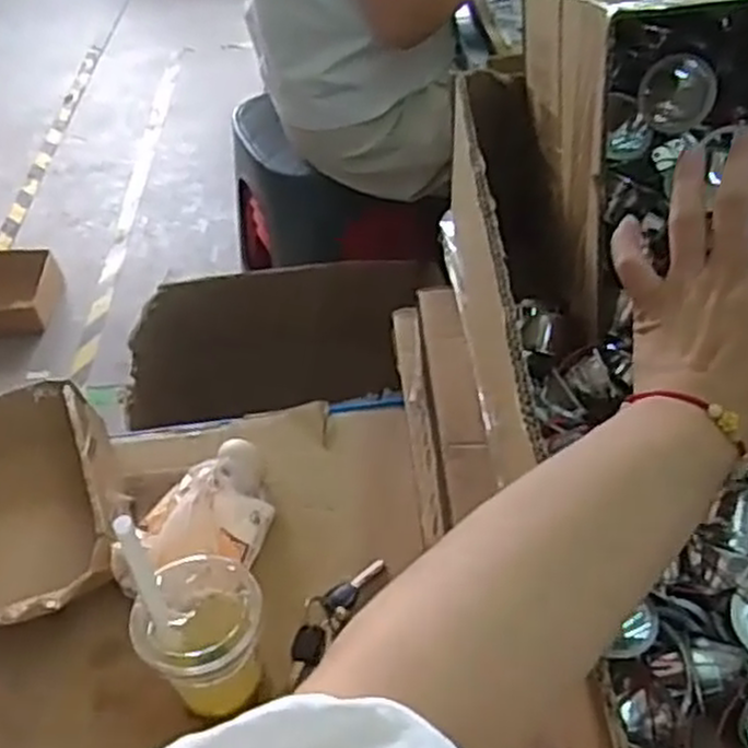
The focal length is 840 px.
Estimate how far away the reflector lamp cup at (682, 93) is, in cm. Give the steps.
Edge pixels: (676, 53), (676, 134)
Real size: about 4.8 cm
Size in the image = 134 - 53 = 81 px
Distance = focal length * real size / size in the image = 840 * 4.8 / 81 = 49.8 cm
